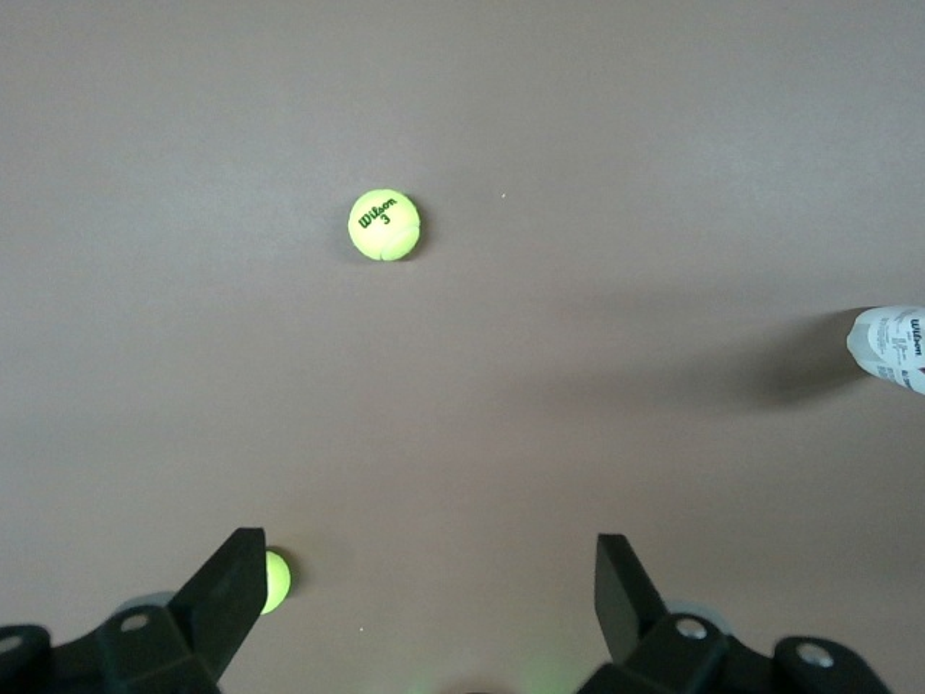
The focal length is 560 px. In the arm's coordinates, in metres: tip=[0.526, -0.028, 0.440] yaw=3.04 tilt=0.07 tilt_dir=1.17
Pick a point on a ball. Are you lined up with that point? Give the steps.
Ball: pixel (383, 224)
Spot straight below the gripper: (465, 348)
Error right in the image ≈ -0.071 m
Error up in the image ≈ 0.127 m
Image right, in the arm's axes = (cos(yaw), sin(yaw)) = (cos(3.04), sin(3.04)) = (-0.995, 0.101)
Image up, in the arm's axes = (-sin(yaw), cos(yaw)) = (-0.101, -0.995)
Move = error right × image right + error up × image up = -0.071 × (-0.995, 0.101) + 0.127 × (-0.101, -0.995) = (0.058, -0.134) m
Goal = tip + move = (0.526, -0.028) + (0.058, -0.134) = (0.584, -0.162) m
Length of the move = √(0.058² + (-0.134)²) = 0.146 m
Lined up (within 0.02 m)? 0.146 ≥ 0.02, so no
